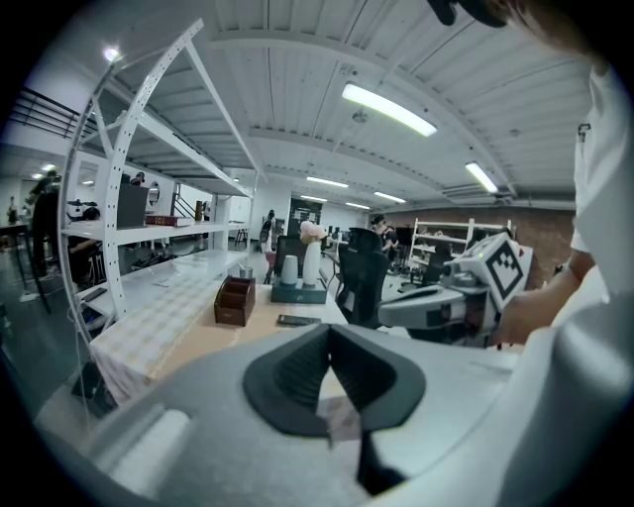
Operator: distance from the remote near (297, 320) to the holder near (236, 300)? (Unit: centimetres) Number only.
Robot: 22.1
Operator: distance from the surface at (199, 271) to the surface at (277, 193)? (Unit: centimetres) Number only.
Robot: 476.1
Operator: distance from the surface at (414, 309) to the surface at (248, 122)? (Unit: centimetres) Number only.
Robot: 334.1
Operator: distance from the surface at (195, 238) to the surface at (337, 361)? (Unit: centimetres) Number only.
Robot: 528.1
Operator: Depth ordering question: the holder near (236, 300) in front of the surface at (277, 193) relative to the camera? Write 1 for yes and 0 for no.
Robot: 1
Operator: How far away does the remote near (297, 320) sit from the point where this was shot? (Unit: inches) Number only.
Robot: 19.2
